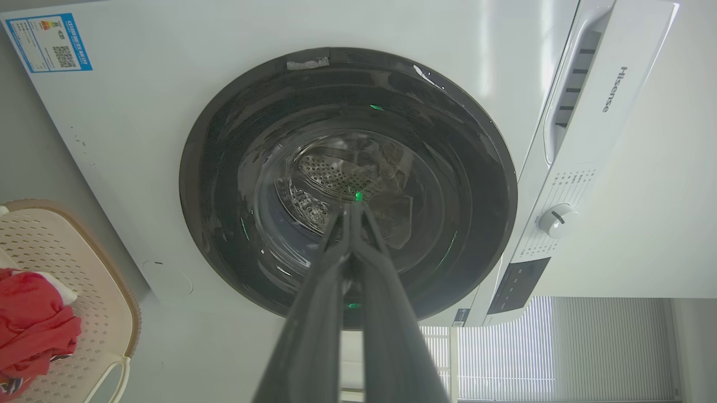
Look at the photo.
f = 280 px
| closest to lens, the basket at (84,268) or the spot at pixel (536,257) | basket at (84,268) |
| farther object (the spot at pixel (150,162) | the spot at pixel (518,83)) | spot at pixel (150,162) |
| deeper of the spot at pixel (129,251) and the spot at pixel (364,170) | spot at pixel (129,251) |
| the spot at pixel (77,196) distance from lens (m) | 0.454 |
| camera range to the spot at pixel (265,59) (m) | 0.341 |
